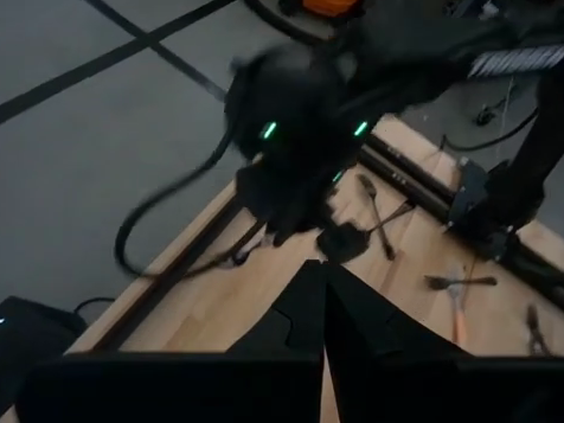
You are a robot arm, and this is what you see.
**Question:** Could you estimate how far the spot at column 27, row 126 is from the camera?
[a] 236 centimeters [b] 379 centimeters [c] 607 centimeters [d] 147 centimeters
**Answer:** d

**Question:** The spot at column 8, row 275 further away than the spot at column 466, row 117?
[a] No [b] Yes
**Answer:** a

**Question:** The spot at column 324, row 146 and the spot at column 199, row 70: which is further from the camera?
[a] the spot at column 324, row 146 [b] the spot at column 199, row 70
**Answer:** b

**Question:** Say which is more distant from the camera: the spot at column 224, row 33 or the spot at column 470, row 24.
[a] the spot at column 224, row 33 [b] the spot at column 470, row 24
**Answer:** a

